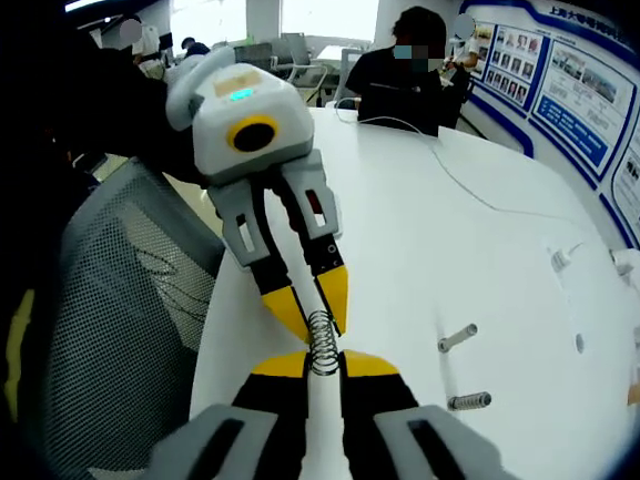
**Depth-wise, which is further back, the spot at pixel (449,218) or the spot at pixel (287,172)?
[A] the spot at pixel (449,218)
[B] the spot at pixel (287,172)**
A

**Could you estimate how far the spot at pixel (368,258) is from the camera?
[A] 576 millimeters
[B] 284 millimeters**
B

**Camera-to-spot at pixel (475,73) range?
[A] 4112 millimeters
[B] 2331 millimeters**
B

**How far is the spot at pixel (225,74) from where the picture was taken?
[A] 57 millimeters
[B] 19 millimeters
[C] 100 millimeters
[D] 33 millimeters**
C

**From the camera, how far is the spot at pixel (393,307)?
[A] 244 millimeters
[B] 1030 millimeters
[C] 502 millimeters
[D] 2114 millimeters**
A

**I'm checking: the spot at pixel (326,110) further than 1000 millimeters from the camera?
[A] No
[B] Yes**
A

